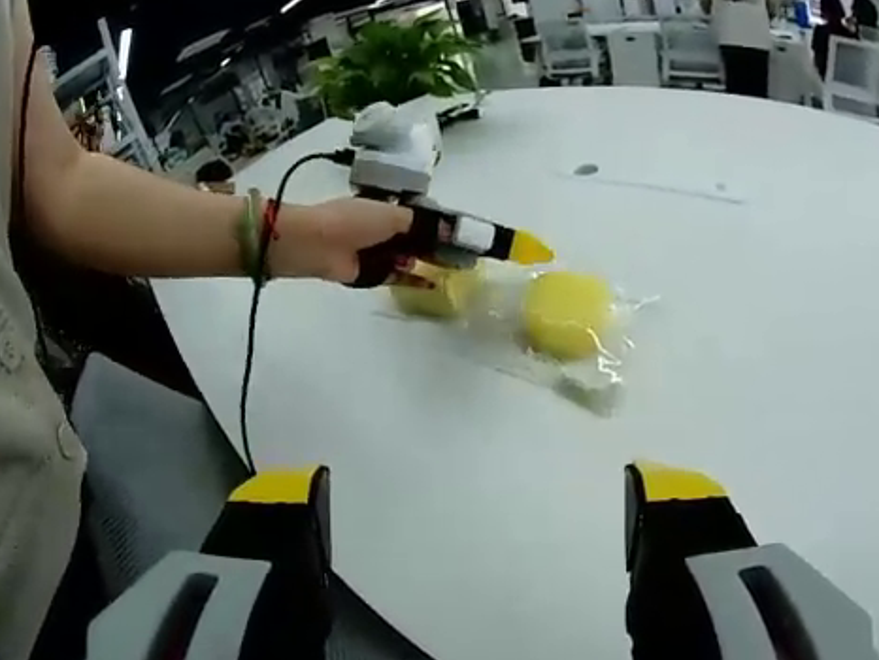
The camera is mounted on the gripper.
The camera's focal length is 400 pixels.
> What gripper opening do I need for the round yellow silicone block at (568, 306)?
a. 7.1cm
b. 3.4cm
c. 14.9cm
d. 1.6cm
a
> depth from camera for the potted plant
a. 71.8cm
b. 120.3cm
a
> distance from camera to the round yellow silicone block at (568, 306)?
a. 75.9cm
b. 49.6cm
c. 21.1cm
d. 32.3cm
d
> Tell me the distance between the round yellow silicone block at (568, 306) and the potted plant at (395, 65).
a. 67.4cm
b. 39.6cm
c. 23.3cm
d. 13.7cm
a
